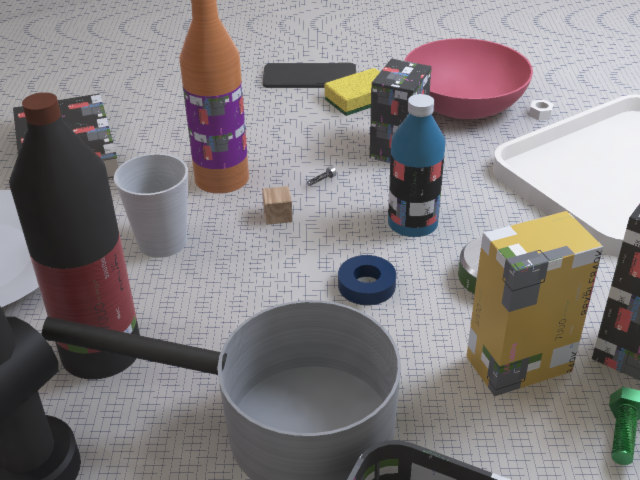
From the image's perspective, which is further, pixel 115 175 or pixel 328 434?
pixel 115 175

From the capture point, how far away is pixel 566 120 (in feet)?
4.128

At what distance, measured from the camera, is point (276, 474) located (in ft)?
2.564

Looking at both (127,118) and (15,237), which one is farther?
(127,118)

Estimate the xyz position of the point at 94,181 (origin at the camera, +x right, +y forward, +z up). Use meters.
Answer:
(-0.206, 0.787, 0.053)

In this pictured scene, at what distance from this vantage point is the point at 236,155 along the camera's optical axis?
1149 millimetres

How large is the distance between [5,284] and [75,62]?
22.75 inches

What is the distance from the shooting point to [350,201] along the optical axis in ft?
3.794

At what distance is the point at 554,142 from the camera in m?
1.257

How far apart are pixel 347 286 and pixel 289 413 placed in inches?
7.29

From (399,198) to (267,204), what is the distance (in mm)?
168

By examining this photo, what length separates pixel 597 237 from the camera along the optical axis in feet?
3.481

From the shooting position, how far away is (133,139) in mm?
1285

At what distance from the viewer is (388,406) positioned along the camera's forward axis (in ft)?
2.528

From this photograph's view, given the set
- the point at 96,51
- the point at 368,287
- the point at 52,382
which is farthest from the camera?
the point at 96,51

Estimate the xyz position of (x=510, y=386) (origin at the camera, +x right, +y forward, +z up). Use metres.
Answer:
(0.196, 0.888, -0.151)

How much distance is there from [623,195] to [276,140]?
1.621 feet
